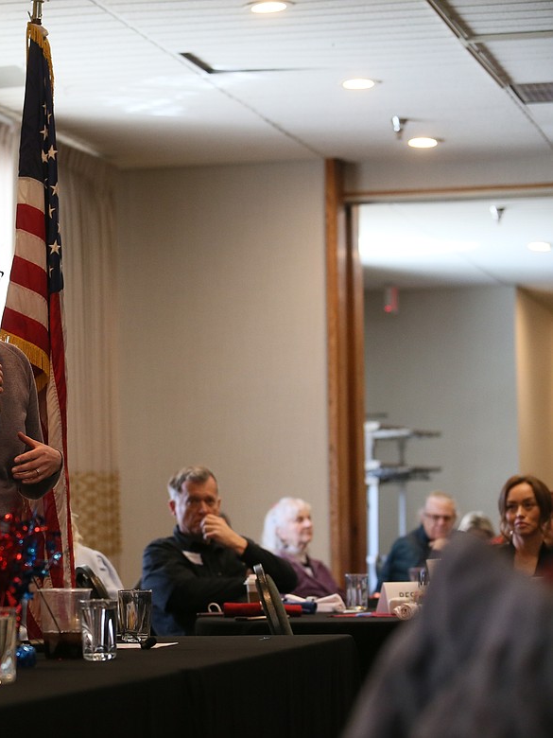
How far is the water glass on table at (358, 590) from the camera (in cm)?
1010.2
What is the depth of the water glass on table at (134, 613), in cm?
548.0
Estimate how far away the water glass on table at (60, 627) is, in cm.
482.8
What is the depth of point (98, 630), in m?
4.805
